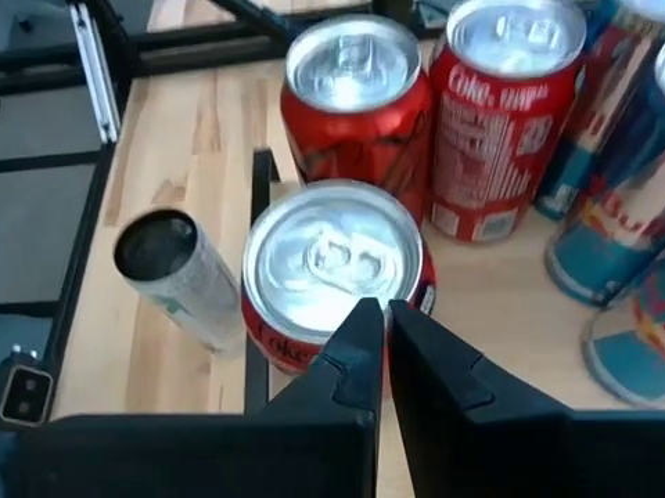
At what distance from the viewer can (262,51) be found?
59.0 centimetres

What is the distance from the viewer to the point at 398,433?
0.736ft

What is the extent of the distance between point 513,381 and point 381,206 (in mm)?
81

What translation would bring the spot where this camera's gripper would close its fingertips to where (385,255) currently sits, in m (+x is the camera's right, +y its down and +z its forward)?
(0.001, -0.016, 0.023)

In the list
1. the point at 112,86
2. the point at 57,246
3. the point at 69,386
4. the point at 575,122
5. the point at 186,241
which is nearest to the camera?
the point at 575,122

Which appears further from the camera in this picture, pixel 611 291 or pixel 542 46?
pixel 611 291

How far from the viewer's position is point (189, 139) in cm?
54.3

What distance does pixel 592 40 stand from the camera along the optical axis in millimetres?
180

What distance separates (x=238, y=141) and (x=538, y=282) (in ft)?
1.274

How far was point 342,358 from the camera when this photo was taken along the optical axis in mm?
73

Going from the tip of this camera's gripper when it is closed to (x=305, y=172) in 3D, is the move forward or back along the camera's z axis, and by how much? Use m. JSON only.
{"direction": "forward", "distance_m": 0.092}

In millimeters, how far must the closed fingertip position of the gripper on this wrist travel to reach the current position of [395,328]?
19

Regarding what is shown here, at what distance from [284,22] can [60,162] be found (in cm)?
146.1

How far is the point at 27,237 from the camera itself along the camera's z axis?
1518 mm

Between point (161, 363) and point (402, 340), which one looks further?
point (161, 363)

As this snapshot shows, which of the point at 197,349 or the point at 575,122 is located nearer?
the point at 575,122

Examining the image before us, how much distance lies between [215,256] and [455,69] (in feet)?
0.660

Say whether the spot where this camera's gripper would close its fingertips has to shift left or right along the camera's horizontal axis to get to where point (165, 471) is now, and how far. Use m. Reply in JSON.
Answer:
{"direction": "left", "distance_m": 0.028}

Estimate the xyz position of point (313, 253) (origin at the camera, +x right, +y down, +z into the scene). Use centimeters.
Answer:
(-0.5, 0.1, 13.5)

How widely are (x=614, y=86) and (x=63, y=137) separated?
1.971 meters

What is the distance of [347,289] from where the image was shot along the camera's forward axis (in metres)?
0.129

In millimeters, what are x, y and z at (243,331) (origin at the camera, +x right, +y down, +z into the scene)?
(-75, 69, 381)

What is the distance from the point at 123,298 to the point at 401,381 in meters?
0.420

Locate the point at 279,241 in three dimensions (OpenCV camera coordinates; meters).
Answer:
(-0.016, -0.002, 0.138)

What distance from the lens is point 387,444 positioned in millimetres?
222

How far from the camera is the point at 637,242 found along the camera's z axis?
18.1cm

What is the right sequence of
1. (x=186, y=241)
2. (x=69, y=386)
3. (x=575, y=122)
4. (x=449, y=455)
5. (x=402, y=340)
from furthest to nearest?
(x=69, y=386), (x=186, y=241), (x=575, y=122), (x=402, y=340), (x=449, y=455)
